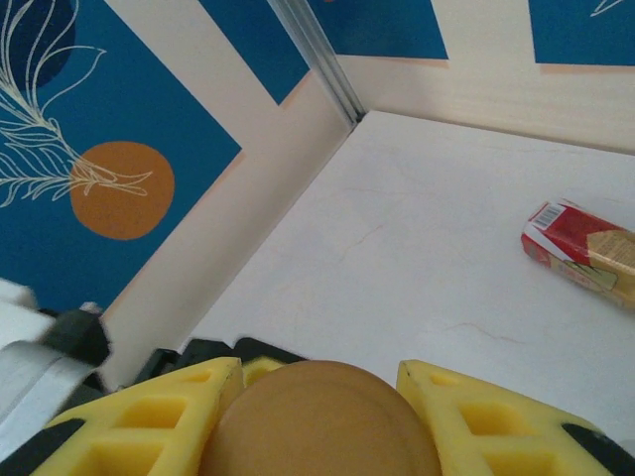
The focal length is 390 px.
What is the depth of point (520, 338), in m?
0.438
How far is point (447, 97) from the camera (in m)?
0.628
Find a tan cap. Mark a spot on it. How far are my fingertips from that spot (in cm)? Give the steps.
Where the fingertips would meet: at (321, 377), depth ≈ 9.4 cm
Tan cap: at (314, 418), depth ≈ 6.5 cm
Ahead = object depth − fingertip depth = 6.5 − 9.4 = -2.9 cm
Right of the fingertips ≈ -0.2 cm
Down from the fingertips ≈ -0.3 cm
Distance = √(ahead² + right² + down²) = √((-2.9)² + (-0.2)² + (-0.3)²) = 2.9 cm
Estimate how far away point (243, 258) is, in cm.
80.8
